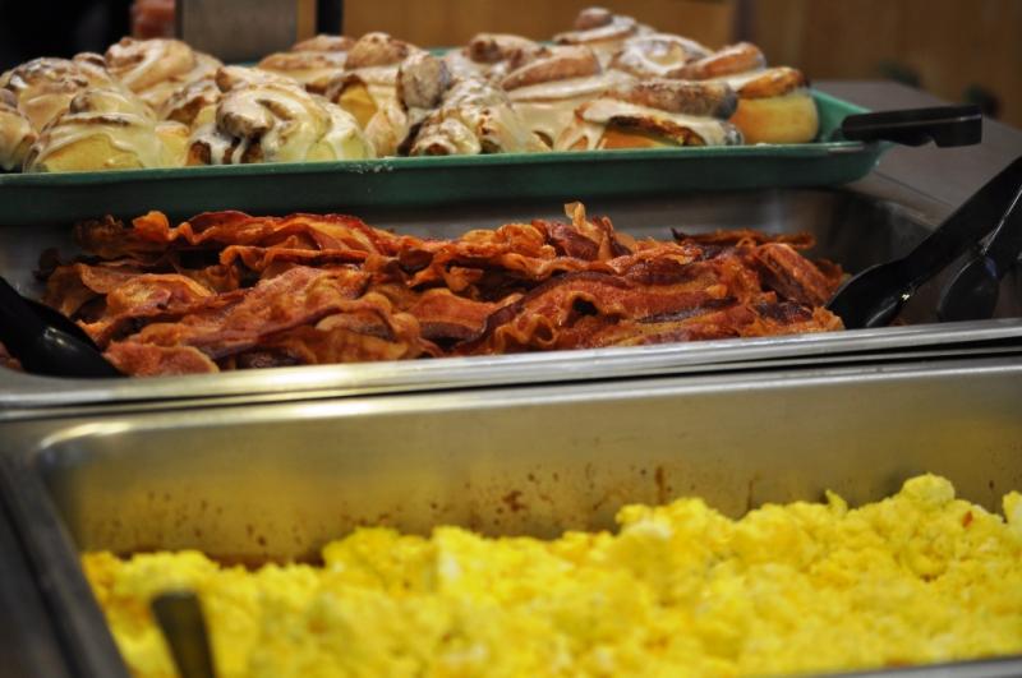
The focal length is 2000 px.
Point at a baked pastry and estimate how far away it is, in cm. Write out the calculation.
Position in the image: (272, 124)
Endpoints: (196, 116), (364, 135)
Size in the image = √((364 − 196)² + (135 − 116)²) = 169 px
Actual size ≈ 10.5 cm
Distance = focal length × actual size / size in the image = 2000 × 10.5 / 169 = 124.3 cm
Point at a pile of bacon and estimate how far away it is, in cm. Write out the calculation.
Position in the image: (419, 287)
Endpoints: (49, 294), (834, 287)
Size in the image = √((834 − 49)² + (294 − 287)²) = 785 px
Actual size ≈ 43.2 cm
Distance = focal length × actual size / size in the image = 2000 × 43.2 / 785 = 110.1 cm
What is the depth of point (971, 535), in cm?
95.8
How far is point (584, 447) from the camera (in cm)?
96.6
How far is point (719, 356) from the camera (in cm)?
99.6
